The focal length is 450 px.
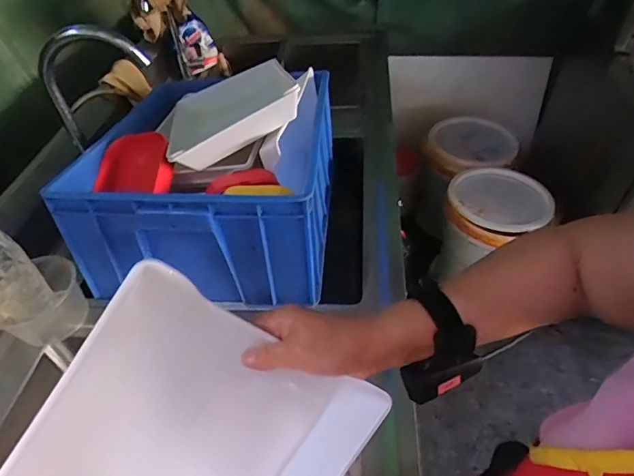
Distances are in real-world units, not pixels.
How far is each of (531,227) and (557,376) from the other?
529 millimetres

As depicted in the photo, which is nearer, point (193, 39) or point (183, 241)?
point (183, 241)

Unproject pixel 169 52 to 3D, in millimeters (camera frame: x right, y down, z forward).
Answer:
(-449, -565, 1360)

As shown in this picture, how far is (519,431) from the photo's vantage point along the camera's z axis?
1501mm

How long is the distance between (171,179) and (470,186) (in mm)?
1228

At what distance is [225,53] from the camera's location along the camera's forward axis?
5.054 ft

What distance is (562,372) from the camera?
1.562 meters

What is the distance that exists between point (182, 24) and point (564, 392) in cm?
171.9

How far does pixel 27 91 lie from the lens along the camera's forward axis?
123.7 cm

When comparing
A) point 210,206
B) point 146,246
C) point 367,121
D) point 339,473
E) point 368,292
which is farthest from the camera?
point 367,121

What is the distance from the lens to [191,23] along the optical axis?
1355 millimetres

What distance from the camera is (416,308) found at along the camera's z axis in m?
0.374

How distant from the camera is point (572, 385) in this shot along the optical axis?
1.542m

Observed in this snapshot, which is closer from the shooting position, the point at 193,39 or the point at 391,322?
the point at 391,322

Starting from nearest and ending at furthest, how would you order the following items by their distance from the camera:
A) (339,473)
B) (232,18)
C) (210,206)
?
1. (339,473)
2. (210,206)
3. (232,18)

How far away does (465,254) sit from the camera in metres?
1.634

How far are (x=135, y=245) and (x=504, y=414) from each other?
4.478 feet

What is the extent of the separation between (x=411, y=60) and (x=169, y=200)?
1.852m

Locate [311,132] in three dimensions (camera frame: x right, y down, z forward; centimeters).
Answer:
(-1.3, -23.7, 100.6)

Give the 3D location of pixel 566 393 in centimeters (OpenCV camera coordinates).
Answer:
(85.8, 53.4, 154.2)

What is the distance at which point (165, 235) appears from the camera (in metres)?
0.671

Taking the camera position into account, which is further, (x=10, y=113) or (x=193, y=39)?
(x=193, y=39)

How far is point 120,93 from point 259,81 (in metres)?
0.379
